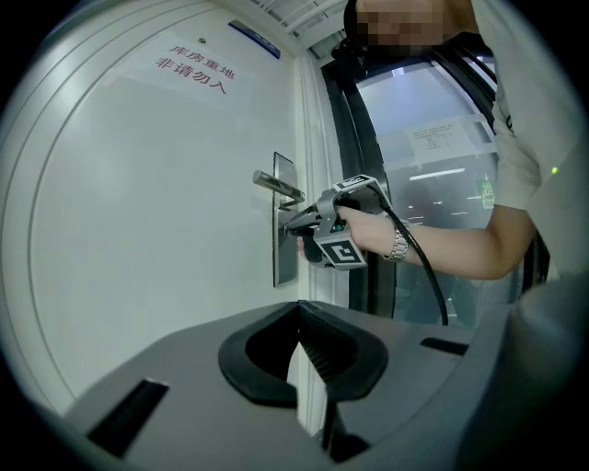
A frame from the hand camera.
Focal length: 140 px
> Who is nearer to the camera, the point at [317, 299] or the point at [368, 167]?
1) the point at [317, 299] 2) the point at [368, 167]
1) the point at [317, 299]
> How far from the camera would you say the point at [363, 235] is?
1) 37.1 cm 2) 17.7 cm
2) 17.7 cm
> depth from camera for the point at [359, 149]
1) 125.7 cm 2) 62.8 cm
2) 62.8 cm
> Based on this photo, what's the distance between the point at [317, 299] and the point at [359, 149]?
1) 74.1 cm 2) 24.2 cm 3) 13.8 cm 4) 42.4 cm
1) 74.1 cm
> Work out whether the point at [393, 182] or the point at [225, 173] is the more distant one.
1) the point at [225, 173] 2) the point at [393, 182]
2) the point at [393, 182]
